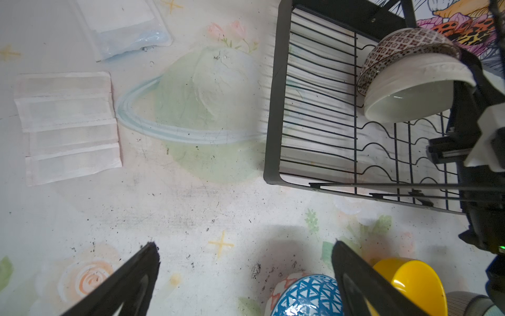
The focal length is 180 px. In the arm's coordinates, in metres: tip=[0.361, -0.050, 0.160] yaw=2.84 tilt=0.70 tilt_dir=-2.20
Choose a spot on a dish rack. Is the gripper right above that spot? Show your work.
Dish rack: at (334, 153)
Spot straight below the gripper: (215, 216)
Error right in the image: about 0.196 m
Error up in the image: about 0.087 m
Image right, in the arm's axes = (cos(yaw), sin(yaw)) = (cos(2.84), sin(2.84)) = (-0.955, 0.297)
Image up, in the arm's axes = (-sin(yaw), cos(yaw)) = (-0.297, -0.955)
Move = error right * image right + error up * image up = 0.196 * (-0.955, 0.297) + 0.087 * (-0.297, -0.955) = (-0.213, -0.025) m
Goal = tip + move = (0.361, -0.050) + (-0.213, -0.025) = (0.148, -0.075) m
Length of the move = sqrt((-0.213)^2 + (-0.025)^2) = 0.214 m
Lined up (within 0.02 m)? 0.214 >= 0.02, so no
